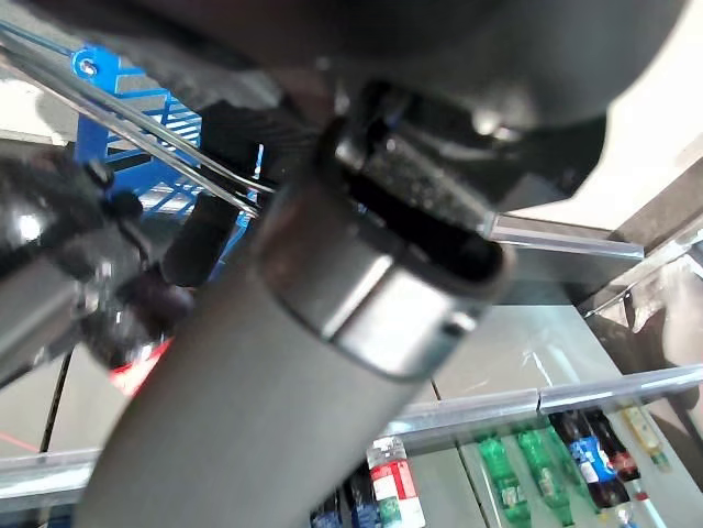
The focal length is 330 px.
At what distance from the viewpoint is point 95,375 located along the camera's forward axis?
59.2 cm

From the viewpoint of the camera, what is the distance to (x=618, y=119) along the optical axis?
768 millimetres

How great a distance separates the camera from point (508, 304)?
3.541 ft

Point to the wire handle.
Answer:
(176, 162)

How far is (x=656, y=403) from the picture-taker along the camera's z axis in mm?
961

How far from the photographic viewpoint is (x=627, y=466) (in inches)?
30.76

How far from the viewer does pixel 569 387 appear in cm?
64.6
